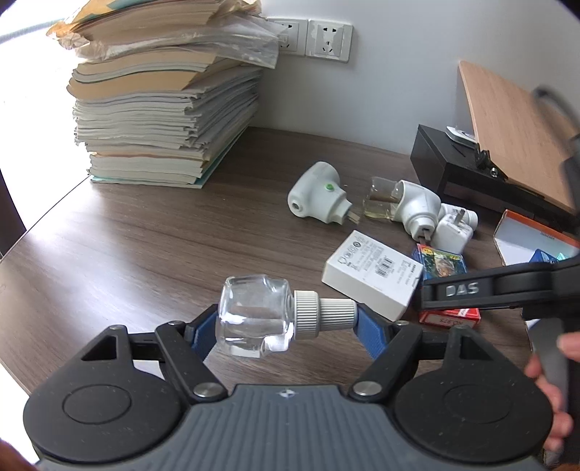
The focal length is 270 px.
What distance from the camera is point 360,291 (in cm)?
21.0

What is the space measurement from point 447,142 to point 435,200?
0.598 feet

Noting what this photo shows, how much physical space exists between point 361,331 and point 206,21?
288mm

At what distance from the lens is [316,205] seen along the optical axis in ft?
0.896

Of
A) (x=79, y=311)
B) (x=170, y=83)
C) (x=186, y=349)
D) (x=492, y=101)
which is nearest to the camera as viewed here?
(x=186, y=349)

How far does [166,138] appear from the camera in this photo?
0.274m

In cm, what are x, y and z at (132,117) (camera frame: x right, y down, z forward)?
(-19.0, -15.7, 26.0)

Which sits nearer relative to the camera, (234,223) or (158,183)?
(234,223)

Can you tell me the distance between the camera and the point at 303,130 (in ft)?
1.723

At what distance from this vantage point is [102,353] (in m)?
0.073

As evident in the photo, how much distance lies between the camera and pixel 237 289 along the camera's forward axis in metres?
0.134

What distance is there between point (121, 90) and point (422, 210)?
375 mm

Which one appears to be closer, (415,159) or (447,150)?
(447,150)

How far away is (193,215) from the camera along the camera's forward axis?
0.952ft

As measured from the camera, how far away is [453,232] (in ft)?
0.814

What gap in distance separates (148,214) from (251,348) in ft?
0.788

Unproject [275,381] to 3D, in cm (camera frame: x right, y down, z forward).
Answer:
(-0.9, 9.0, 16.7)
